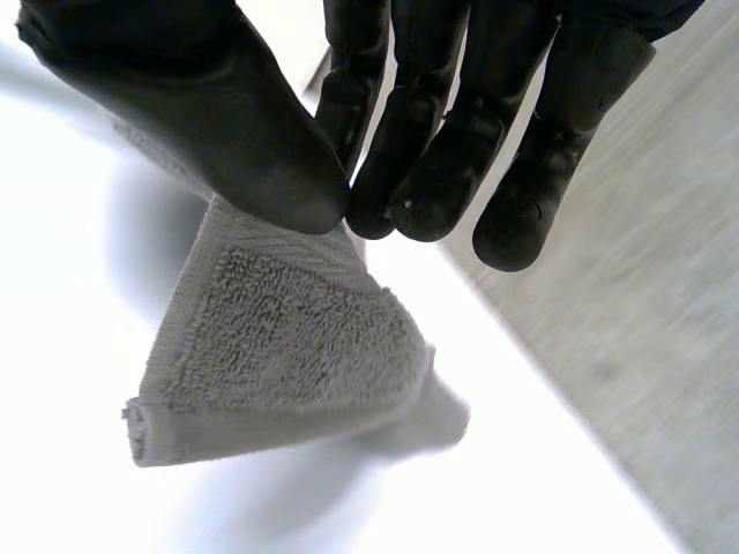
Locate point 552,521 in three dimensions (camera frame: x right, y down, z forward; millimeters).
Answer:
(177, 235, 427)

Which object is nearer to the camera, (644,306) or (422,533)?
(422,533)

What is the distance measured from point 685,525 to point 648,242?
1.073ft

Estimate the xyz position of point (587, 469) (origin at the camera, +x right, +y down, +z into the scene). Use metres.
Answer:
(0.257, 0.227, 0.522)

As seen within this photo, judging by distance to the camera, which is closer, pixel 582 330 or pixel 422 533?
pixel 422 533

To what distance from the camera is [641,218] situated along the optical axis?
21.64 inches

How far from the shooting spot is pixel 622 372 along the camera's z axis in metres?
0.561

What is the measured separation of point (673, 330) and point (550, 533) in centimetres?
27.9

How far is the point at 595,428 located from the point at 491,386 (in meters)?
0.164

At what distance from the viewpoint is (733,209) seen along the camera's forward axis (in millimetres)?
489

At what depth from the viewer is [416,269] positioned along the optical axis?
65.1 centimetres

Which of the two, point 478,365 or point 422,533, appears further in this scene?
point 478,365

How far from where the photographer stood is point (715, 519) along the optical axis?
1.629ft

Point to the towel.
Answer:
(289, 359)

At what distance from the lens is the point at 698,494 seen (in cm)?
50.7

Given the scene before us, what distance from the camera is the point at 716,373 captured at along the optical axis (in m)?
0.497

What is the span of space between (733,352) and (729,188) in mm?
178

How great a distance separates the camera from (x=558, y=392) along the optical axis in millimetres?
610
